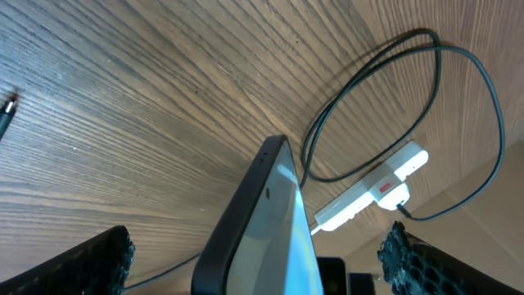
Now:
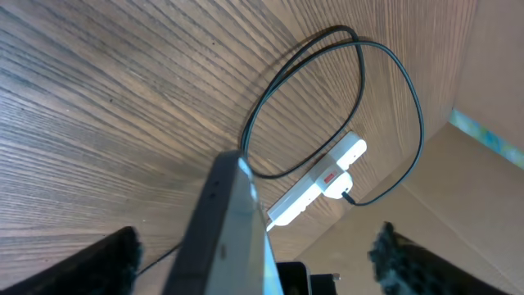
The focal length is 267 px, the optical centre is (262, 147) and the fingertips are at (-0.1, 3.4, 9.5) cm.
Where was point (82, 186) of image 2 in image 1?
[155, 170]
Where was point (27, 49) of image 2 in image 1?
[137, 41]
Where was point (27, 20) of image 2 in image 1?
[143, 14]
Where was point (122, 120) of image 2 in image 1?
[202, 111]
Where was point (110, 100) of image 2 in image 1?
[196, 91]
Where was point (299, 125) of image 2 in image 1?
[362, 131]
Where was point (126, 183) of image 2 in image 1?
[193, 172]
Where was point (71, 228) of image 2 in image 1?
[140, 208]
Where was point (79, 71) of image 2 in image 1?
[175, 63]
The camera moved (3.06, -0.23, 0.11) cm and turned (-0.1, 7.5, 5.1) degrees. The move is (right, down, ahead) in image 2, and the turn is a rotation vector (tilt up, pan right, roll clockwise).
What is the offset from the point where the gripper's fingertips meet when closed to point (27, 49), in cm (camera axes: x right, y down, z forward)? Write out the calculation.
Match in image 1: (137, 41)
Lens distortion: small
Without the rotation = (137, 41) rotated by (0.1, -7.5, -5.1) degrees = (81, 46)
Parallax in x = 81 - 27 = 54 px
Pixels from centre = 81 - 262 = -181 px
Depth = (focal length · move right - pixels from centre · move ahead) / parallax = (267 · 3.06 - (-181) · 0.11) / 54 = (817.02 - (-19.91)) / 54 = 836.93 / 54 = 15.5 cm
Right of the camera ≈ -13.8 cm
Down from the camera ≈ -5.8 cm
From the fingertips = (right, down, depth) - fingertips = (-13.8, -5.8, 15.5) - (-0.1, 3.4, 9.5) = (-13.7, -9.2, 6.0) cm
Is that point where the fingertips would close? no
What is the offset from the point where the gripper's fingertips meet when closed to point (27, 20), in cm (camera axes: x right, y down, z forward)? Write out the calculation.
Match in image 1: (143, 14)
Lens distortion: small
Without the rotation = (143, 14) rotated by (0.1, -7.5, -5.1) degrees = (85, 17)
Parallax in x = 85 - 27 = 58 px
Pixels from centre = 85 - 262 = -177 px
Depth = (focal length · move right - pixels from centre · move ahead) / parallax = (267 · 3.06 - (-177) · 0.11) / 58 = (817.02 - (-19.47)) / 58 = 836.49 / 58 = 14.4 cm
Right of the camera ≈ -12.8 cm
Down from the camera ≈ -7.0 cm
From the fingertips = (right, down, depth) - fingertips = (-12.8, -7.0, 14.4) - (-0.1, 3.4, 9.5) = (-12.7, -10.4, 4.9) cm
Is that point where the fingertips would close? no
